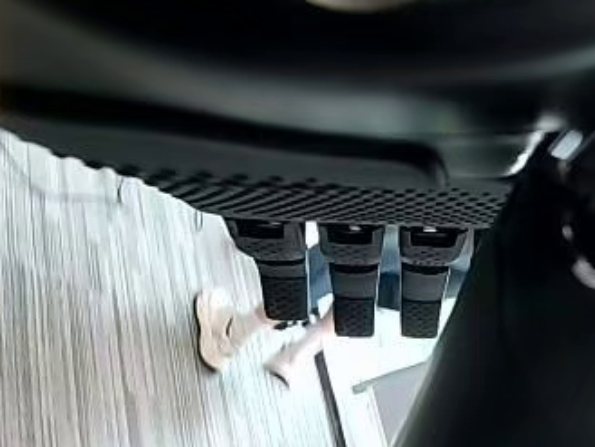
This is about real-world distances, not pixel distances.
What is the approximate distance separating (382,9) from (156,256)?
146.9cm

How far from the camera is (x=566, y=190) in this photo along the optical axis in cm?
6.4

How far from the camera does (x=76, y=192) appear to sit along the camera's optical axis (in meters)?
1.313

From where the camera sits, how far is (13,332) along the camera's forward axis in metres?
0.989

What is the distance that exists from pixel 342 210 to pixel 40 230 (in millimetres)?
1166

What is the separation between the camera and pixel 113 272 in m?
1.291

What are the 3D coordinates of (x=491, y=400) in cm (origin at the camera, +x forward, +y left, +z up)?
(6.1, -2.3, -2.1)

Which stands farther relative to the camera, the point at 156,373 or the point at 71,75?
the point at 156,373

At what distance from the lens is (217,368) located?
4.888 feet

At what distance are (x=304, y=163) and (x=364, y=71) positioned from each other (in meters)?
0.014

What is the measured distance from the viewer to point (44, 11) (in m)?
0.057

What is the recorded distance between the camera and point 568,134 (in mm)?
62

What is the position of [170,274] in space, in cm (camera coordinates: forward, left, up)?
(149.3, 31.7, -13.6)

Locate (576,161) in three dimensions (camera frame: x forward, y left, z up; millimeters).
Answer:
(63, -33, 8)

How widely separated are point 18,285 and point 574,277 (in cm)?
111.4

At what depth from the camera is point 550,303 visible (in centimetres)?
5.8

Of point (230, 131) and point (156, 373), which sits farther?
point (156, 373)

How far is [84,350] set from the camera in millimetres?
1105

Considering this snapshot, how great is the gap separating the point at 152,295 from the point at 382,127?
4.525 ft

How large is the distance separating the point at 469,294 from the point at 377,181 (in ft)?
0.062

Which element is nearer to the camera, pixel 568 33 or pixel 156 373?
pixel 568 33
